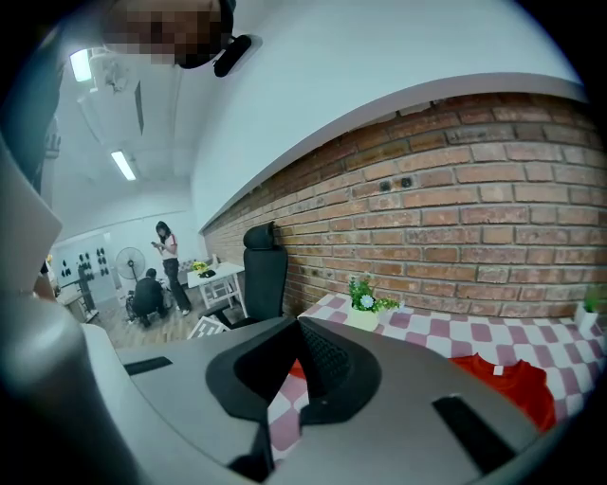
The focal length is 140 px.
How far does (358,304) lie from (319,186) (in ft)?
1.678

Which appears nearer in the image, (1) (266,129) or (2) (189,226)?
(1) (266,129)

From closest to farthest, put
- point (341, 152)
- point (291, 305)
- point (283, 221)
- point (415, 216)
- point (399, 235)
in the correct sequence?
point (415, 216) → point (399, 235) → point (341, 152) → point (283, 221) → point (291, 305)

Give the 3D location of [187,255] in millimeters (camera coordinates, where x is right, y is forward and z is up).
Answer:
(-2863, 3127, -190)

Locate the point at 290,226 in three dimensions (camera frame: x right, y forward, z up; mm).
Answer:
(-50, 823, 121)

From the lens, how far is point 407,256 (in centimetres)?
42.1

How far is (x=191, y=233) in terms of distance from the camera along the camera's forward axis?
127.18 inches

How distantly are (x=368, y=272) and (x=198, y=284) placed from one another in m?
1.370

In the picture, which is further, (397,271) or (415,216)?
(397,271)

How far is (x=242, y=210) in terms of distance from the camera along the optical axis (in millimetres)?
1263

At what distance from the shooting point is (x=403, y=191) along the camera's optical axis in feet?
1.267

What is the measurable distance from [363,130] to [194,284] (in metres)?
1.609

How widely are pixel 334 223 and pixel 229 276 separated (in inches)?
48.66

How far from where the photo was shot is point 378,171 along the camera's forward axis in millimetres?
425

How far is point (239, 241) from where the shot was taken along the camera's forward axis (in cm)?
147.8

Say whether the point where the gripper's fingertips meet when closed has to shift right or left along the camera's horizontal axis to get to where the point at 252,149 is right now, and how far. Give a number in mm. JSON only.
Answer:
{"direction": "left", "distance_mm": 254}

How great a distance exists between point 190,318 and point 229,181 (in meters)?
2.154

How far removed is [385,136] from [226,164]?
1142 millimetres

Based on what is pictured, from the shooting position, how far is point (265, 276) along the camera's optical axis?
2.829 feet

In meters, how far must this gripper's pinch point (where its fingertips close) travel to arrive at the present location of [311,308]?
0.523

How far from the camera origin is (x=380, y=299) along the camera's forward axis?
1.188ft

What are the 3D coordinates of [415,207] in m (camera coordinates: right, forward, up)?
(0.368, 0.371, 0.126)

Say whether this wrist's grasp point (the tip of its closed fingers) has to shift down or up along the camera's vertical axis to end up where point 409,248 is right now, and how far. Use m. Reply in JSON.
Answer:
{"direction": "up", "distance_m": 0.050}

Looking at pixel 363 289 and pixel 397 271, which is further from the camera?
pixel 397 271

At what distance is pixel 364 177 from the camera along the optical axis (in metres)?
0.467

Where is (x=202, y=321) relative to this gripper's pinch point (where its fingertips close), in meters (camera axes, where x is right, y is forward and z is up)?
(-0.187, 0.130, -0.095)

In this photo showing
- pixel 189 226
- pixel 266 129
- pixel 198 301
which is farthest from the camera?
pixel 189 226
